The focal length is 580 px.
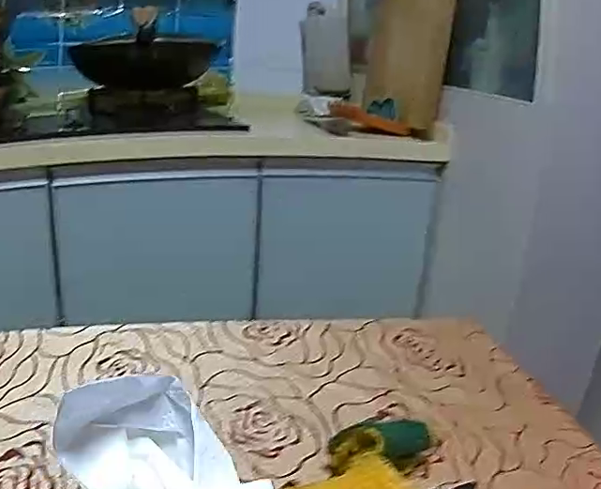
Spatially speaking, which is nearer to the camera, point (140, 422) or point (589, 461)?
point (140, 422)

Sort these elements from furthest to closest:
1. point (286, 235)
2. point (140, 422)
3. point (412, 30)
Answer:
point (412, 30)
point (286, 235)
point (140, 422)

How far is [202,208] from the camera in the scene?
1.008 metres

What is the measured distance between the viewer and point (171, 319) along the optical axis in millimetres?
1047

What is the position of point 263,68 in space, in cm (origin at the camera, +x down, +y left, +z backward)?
(-48.6, 8.5, -153.7)

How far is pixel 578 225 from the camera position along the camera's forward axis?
98.1 cm

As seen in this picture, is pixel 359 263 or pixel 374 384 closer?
pixel 374 384

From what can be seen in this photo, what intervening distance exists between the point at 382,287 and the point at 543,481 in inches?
33.72

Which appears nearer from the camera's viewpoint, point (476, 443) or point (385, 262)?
point (476, 443)

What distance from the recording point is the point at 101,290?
98.0 centimetres

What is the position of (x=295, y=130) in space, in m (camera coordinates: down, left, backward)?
(-0.222, 0.005, -1.117)

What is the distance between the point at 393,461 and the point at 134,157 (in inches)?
29.59

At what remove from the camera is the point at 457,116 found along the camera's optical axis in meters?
1.112

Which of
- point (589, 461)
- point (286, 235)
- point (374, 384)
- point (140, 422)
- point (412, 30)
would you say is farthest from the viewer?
point (412, 30)

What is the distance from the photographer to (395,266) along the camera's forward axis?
47.05 inches

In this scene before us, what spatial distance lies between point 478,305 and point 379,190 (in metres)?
0.290

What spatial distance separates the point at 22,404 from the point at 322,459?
0.218m

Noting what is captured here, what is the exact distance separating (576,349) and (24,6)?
4.848ft

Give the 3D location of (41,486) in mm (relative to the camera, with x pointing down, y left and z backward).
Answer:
(138, 151, -293)

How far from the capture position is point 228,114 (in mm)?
1257

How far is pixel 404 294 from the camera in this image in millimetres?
1228

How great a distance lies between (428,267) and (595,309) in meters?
0.372

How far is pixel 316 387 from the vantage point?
433 millimetres
